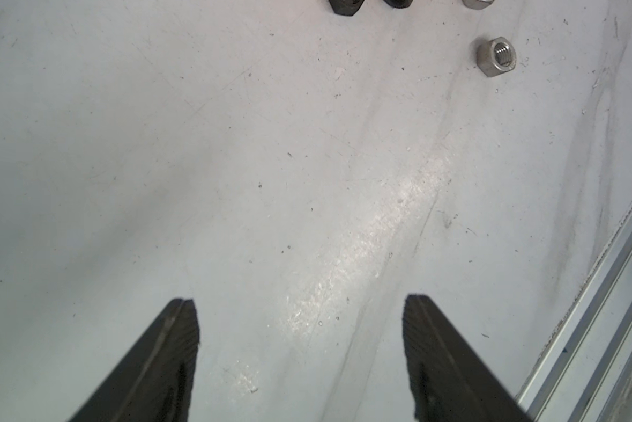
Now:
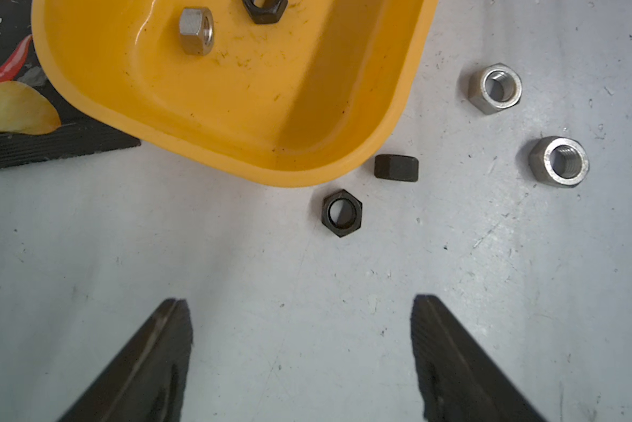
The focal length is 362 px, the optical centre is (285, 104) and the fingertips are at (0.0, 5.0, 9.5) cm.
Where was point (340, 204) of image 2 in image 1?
out of view
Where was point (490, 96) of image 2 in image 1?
out of view
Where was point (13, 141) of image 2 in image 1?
out of view
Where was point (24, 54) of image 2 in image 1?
out of view
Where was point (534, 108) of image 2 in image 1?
[494, 21]
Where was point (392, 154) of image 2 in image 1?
out of view
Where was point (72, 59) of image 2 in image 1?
out of view
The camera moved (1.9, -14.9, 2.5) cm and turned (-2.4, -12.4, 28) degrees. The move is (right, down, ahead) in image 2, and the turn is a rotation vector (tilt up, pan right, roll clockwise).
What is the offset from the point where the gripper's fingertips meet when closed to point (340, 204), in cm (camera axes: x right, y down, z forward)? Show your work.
Match in image 1: out of view, so can't triangulate
Estimated depth ≈ 19.5 cm
Right of the camera ≈ 3.0 cm
Down from the camera ≈ 5.0 cm
From the fingertips = (right, down, depth) − fingertips = (3.0, 5.0, 19.5) − (0.0, 5.0, 9.5) = (3.0, 0.0, 10.0) cm
Between the fingers? no
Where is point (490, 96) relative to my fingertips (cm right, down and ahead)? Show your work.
Match in image 1: out of view, so can't triangulate
Estimated depth ≈ 19.5 cm
Right of the camera = (x − centre x) × depth ÷ focal length = (490 − 285) × 19.5 ÷ 362 = 11.0 cm
Down from the camera = (y − centre y) × depth ÷ focal length = (96 − 104) × 19.5 ÷ 362 = -0.4 cm
From the fingertips = (right, down, depth) − fingertips = (11.0, -0.4, 19.5) − (0.0, 5.0, 9.5) = (11.0, -5.4, 10.0) cm
Between the fingers? no
